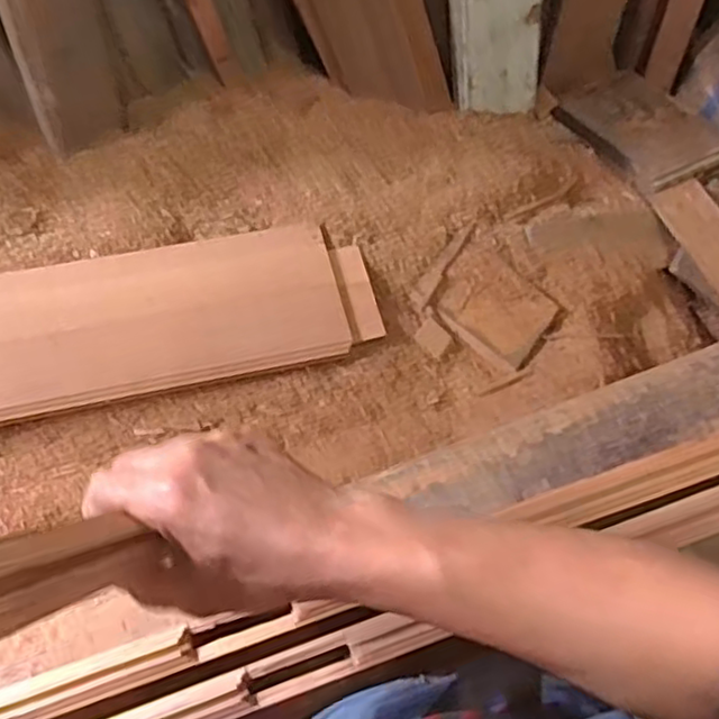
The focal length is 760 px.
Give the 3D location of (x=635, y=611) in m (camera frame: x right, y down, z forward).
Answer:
(0.133, 0.122, 0.369)

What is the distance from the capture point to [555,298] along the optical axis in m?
1.107

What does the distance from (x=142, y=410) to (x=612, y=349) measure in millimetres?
660

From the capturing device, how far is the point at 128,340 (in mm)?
953

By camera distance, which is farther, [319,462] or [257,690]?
[319,462]

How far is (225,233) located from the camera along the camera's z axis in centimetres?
106.0

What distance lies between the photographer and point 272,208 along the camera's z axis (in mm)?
1083

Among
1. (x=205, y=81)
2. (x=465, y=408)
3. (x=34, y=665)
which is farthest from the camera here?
(x=205, y=81)

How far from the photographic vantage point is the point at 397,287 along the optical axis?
1.063 meters

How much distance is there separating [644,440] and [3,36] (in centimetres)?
93.8

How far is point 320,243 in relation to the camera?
1.032 m

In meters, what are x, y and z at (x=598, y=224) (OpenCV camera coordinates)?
(0.360, -0.204, 1.163)

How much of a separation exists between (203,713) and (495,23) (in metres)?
1.007

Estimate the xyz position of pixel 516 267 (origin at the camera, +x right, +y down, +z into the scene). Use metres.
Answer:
(0.225, -0.131, 1.103)

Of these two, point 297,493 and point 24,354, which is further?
point 24,354

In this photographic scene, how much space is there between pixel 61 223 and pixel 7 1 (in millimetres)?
274

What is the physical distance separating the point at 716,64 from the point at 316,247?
793 millimetres

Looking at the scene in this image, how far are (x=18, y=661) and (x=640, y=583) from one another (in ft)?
1.992

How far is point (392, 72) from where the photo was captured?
3.781ft

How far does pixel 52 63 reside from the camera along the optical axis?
0.988m

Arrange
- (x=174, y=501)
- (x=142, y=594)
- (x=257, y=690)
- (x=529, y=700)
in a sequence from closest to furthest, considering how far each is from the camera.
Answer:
1. (x=174, y=501)
2. (x=142, y=594)
3. (x=529, y=700)
4. (x=257, y=690)

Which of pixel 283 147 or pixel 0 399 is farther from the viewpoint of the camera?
pixel 283 147

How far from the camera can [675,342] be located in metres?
1.228
